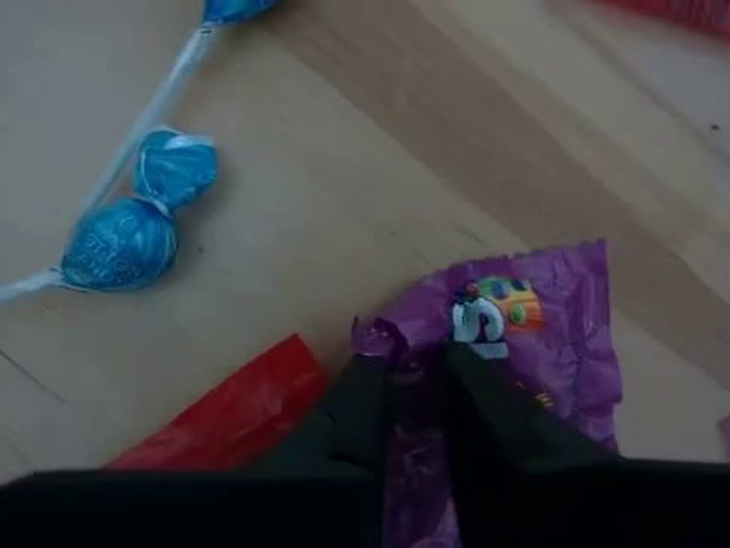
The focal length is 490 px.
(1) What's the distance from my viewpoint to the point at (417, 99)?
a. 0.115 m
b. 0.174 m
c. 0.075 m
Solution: a
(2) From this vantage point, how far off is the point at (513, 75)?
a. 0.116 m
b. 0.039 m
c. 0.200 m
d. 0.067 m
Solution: a
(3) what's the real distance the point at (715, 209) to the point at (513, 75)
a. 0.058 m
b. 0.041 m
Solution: a
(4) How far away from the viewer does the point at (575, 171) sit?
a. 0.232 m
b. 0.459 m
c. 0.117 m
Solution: c
